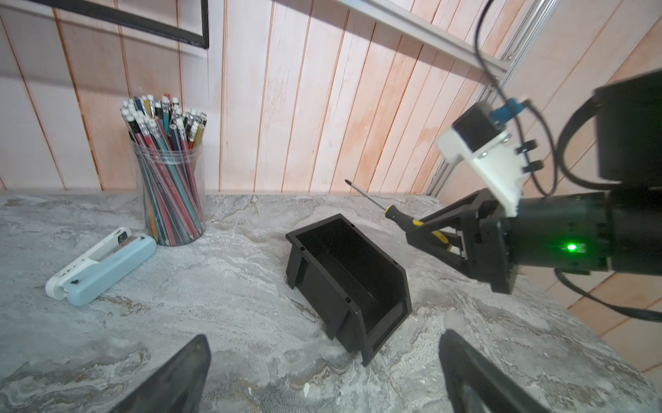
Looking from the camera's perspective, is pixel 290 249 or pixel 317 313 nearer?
pixel 317 313

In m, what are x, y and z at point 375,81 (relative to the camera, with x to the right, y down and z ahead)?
(0.111, -0.273, 0.521)

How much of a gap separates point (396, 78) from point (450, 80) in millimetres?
171

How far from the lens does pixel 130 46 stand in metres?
0.346

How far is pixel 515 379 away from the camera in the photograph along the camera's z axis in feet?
1.118

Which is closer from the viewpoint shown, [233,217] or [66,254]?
[66,254]

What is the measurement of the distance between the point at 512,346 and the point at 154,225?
0.593m

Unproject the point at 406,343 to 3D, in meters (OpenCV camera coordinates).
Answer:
(0.118, 0.182, 0.337)

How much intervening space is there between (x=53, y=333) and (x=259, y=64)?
0.441 meters

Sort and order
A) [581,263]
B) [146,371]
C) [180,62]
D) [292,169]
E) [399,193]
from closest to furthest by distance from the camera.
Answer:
1. [581,263]
2. [146,371]
3. [180,62]
4. [292,169]
5. [399,193]

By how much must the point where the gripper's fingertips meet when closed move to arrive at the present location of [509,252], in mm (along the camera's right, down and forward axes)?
(152, -18, 97)

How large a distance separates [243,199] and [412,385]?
1.367 feet

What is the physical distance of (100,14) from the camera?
240mm

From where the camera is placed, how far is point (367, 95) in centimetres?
53.2

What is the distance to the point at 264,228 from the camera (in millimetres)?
441

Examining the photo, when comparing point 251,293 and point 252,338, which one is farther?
point 251,293

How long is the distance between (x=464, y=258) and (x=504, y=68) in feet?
2.046

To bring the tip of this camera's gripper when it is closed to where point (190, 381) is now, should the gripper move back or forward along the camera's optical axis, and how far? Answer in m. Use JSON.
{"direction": "back", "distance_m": 0.017}

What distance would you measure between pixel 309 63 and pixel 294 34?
4.9 centimetres

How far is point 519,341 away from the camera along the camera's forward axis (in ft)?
1.302

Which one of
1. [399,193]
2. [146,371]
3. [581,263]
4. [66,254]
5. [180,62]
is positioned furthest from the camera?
[399,193]

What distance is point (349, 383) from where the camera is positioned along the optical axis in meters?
0.278

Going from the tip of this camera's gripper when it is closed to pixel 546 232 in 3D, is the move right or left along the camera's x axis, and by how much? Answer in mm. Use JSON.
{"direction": "right", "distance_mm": 166}

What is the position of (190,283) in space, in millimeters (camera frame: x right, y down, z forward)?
(-187, 95, 319)

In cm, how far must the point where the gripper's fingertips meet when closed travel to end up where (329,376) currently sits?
22.8

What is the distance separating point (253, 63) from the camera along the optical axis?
416 mm

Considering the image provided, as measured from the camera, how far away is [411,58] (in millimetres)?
524
